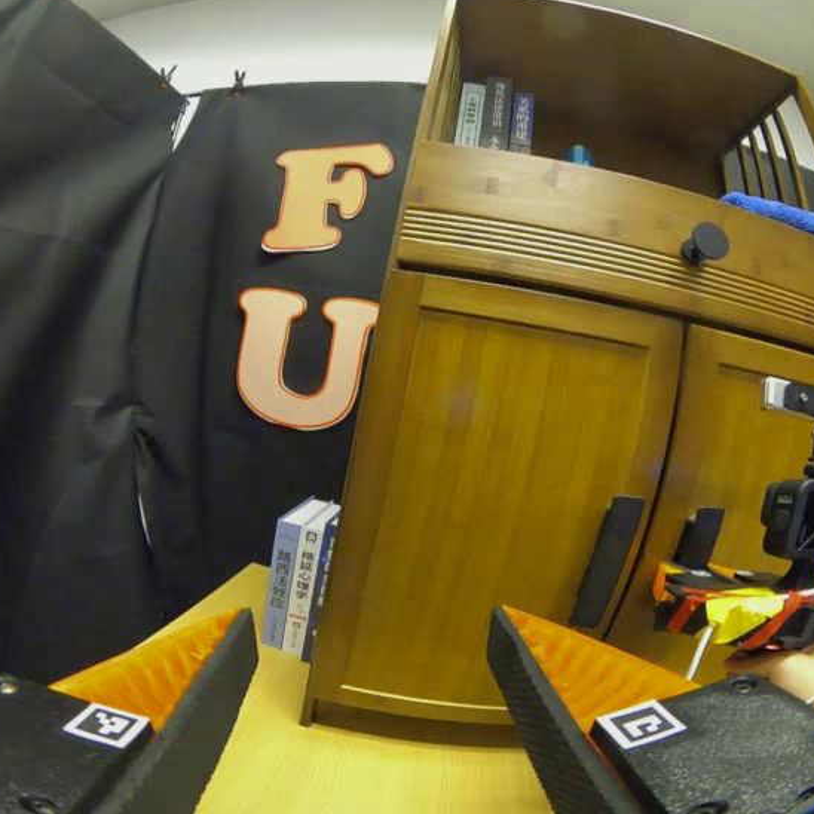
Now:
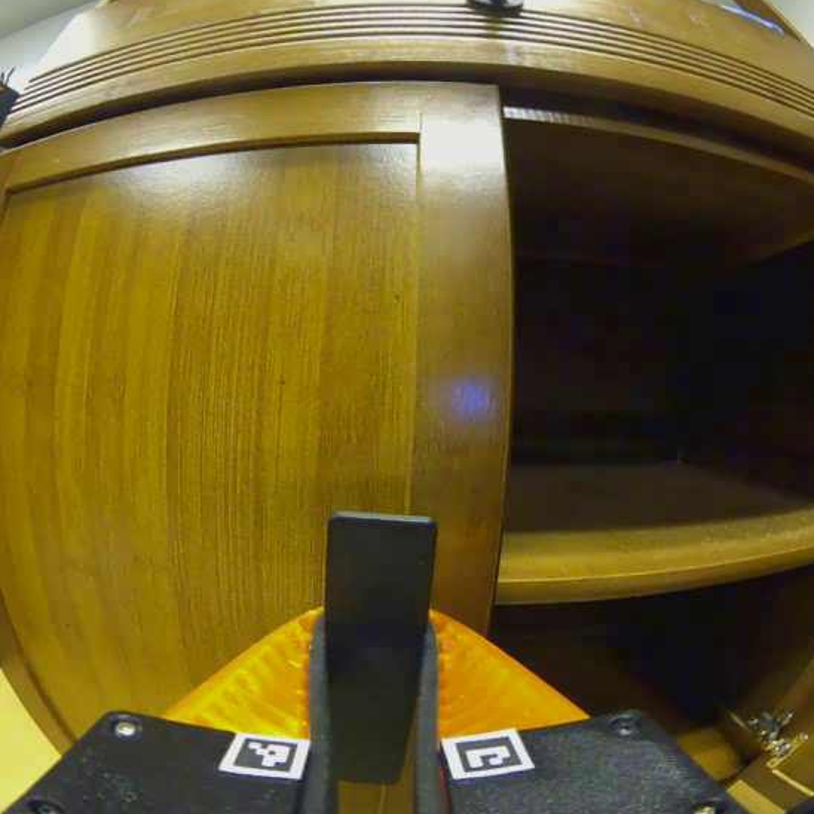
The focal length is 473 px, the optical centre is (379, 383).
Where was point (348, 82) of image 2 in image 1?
[621, 307]
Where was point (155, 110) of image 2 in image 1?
[523, 289]
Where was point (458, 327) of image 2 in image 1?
[648, 433]
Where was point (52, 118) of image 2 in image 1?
[454, 264]
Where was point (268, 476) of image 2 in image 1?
[569, 483]
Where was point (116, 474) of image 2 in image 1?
[496, 479]
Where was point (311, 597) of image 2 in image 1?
[570, 535]
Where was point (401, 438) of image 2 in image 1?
[620, 473]
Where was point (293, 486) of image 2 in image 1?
[577, 488]
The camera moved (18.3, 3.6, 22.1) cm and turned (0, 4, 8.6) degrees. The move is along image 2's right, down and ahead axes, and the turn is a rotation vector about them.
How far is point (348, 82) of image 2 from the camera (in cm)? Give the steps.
Match in image 1: (621, 307)
Lens distortion: too large to triangulate
Depth ≈ 15.9 cm
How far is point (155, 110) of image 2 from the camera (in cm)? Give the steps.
Match in image 1: (523, 289)
Lens distortion: too large to triangulate
Depth ≈ 16.0 cm
